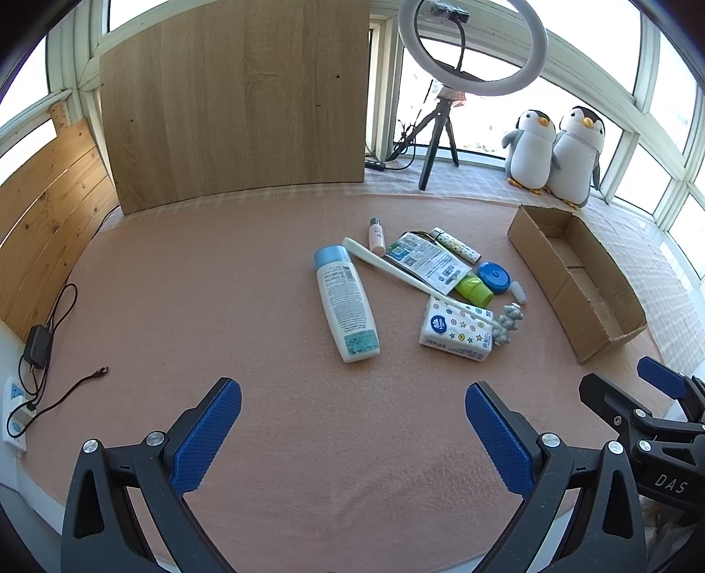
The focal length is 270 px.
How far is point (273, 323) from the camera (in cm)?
31.5
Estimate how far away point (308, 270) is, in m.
0.368
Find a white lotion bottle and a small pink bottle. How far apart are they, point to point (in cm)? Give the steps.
White lotion bottle: pixel (343, 297), depth: about 30.4 cm
Small pink bottle: pixel (378, 247), depth: about 37.2 cm
Offset across the image: about 8.3 cm
Depth offset = 37.2 - 30.4 = 6.8 cm
Straight-line distance = sqrt(offset across the image^2 + depth offset^2) = sqrt(8.3^2 + 6.8^2) = 10.7 cm
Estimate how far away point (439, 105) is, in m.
0.440
